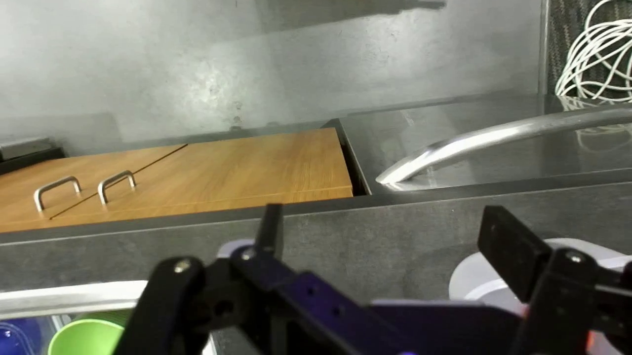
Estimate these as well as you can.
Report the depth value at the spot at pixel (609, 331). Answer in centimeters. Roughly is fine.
11 centimeters from the camera.
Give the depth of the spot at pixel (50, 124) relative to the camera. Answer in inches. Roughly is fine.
It's about 49 inches away.
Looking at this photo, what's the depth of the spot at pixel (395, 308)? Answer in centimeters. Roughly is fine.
9 centimeters, roughly.
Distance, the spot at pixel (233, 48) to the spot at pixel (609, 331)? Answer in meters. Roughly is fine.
It's about 1.19 meters.
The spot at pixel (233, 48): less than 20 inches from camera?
no
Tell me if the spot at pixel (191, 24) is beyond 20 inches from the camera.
yes
